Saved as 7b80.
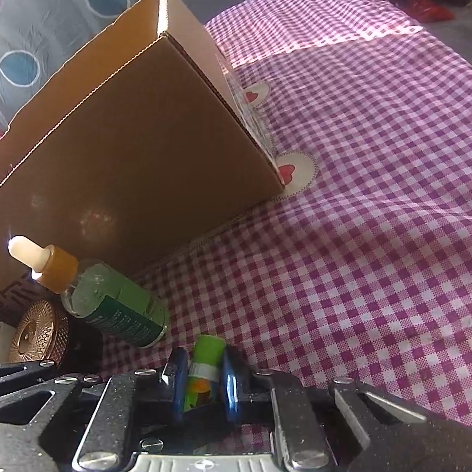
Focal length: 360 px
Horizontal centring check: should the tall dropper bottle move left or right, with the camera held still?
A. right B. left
A.
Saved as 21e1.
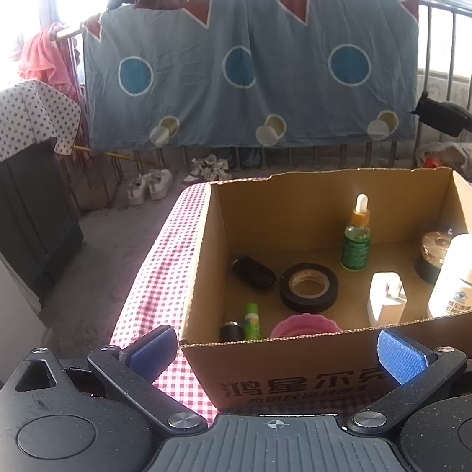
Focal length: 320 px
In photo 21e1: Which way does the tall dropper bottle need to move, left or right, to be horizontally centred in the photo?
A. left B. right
A.
